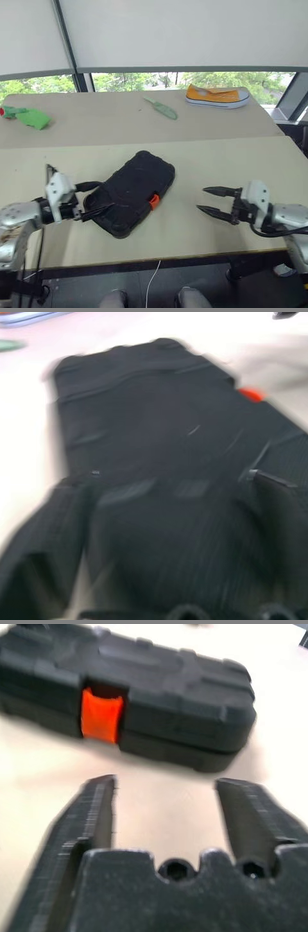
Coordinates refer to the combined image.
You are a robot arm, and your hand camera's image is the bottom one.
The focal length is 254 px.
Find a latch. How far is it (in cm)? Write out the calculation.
Position in the image: (102, 714)
Edge pixels: (81, 711), (119, 718)
Size in the image = sqrt((119 - 81)^2 + (718 - 711)^2) = 39 px
Actual size: about 3.0 cm
Depth = focal length * actual size / size in the image = 254 * 3.0 / 39 = 19.5 cm
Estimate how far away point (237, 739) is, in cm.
19.6
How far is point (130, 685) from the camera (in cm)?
18.4
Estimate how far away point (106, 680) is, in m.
0.185
